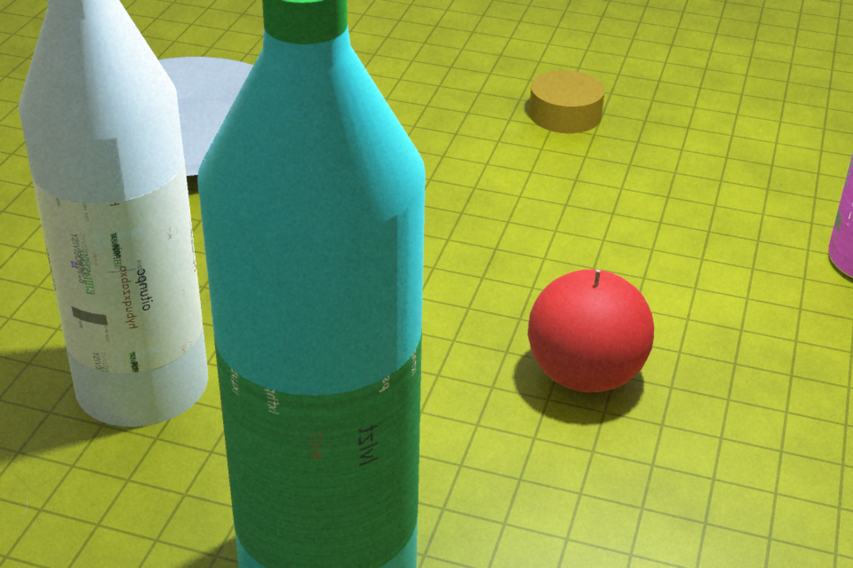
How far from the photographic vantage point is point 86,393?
28.27 inches

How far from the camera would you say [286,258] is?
0.477 m

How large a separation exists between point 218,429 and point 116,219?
145 mm

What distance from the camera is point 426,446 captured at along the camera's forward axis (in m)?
0.714

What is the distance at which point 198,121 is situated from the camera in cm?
97.6

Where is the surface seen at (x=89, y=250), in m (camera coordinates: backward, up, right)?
(-0.649, 0.017, -0.168)

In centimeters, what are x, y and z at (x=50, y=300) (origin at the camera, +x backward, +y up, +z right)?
(-81.0, -1.0, -23.4)

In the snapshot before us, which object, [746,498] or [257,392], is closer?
[257,392]

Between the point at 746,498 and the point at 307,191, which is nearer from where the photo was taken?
the point at 307,191

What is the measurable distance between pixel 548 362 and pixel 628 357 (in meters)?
0.044

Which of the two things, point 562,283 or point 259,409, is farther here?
point 562,283

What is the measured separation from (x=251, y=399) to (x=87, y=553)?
0.584 feet

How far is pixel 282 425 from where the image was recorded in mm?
531

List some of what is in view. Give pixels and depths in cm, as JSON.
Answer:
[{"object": "cylinder", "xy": [566, 101], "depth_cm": 97.1}]

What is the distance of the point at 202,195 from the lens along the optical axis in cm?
49.2

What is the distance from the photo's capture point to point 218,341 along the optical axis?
53.4 centimetres

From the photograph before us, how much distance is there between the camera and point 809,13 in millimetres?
1148

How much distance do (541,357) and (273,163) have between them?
11.82 inches
